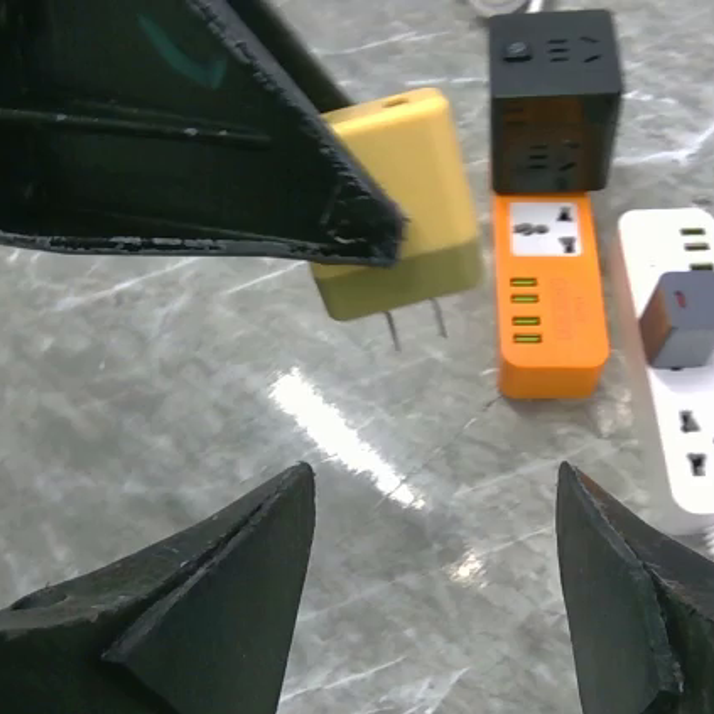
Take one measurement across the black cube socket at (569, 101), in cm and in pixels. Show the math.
Physical size ≈ 5.6 cm
Edge pixels: (489, 103), (619, 101)
Size in pixels = √((619 − 489)² + (103 − 101)²) = 130 px
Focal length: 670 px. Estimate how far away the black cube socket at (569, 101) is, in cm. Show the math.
Distance = focal length × physical size ÷ size in pixels = 670 × 5.6 ÷ 130 = 28.9 cm
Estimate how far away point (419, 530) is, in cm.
29.3
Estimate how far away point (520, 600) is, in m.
0.279
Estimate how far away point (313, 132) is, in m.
0.132
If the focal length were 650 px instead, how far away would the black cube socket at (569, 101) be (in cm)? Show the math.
Distance = focal length × physical size ÷ size in pixels = 650 × 5.6 ÷ 130 = 28.0 cm
